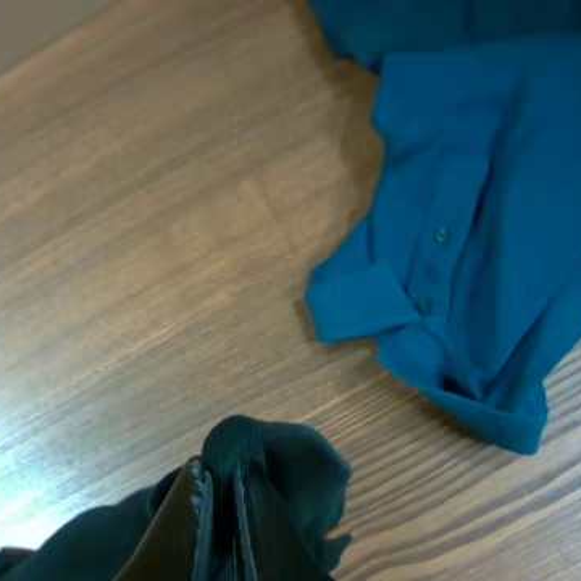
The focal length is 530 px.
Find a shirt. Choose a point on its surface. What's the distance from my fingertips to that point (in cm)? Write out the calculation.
Where the fingertips would meet: pixel (230, 481), depth ~ 9.5 cm
Shirt: pixel (472, 275), depth ~ 39.6 cm
Forward = object depth - fingertip depth = 39.6 - 9.5 = 30.1 cm
Right of the fingertips ~ 18.3 cm
Down from the fingertips ~ -4.6 cm
Total distance = sqrt(forward**2 + right**2 + down**2) = sqrt(30.1**2 + 18.3**2 + (-4.6)**2) = 35.5 cm
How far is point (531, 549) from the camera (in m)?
0.378
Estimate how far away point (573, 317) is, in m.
0.355
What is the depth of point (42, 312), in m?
0.511
